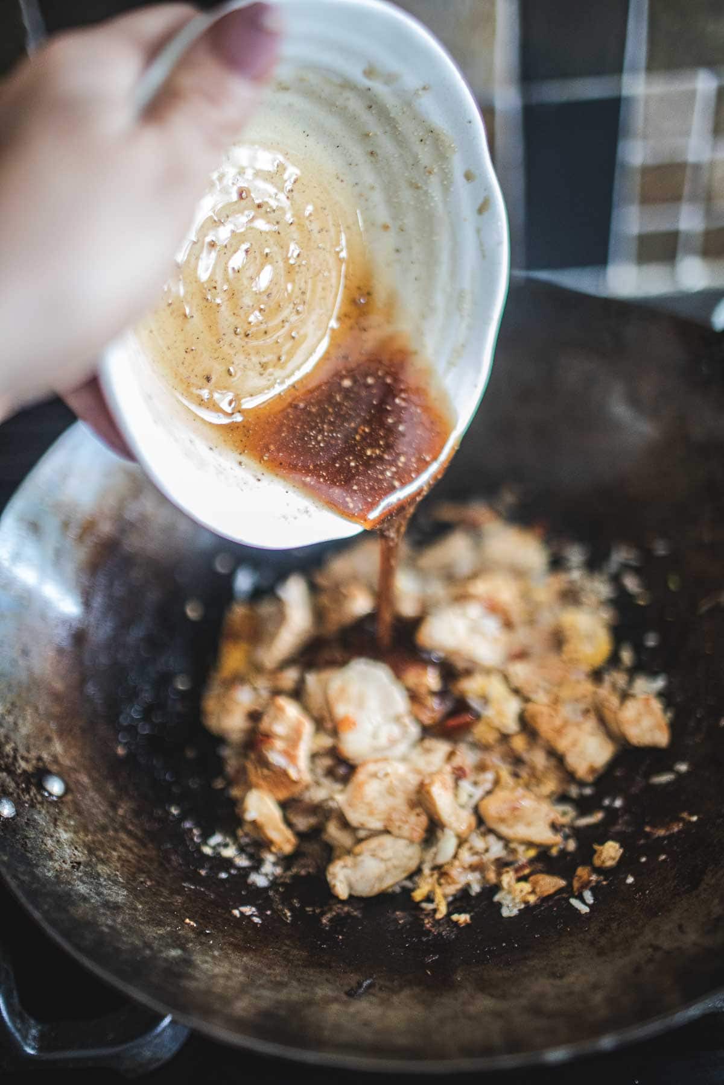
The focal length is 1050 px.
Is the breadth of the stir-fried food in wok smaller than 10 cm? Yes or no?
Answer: no
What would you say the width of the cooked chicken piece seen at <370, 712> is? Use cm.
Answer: 3.1 cm
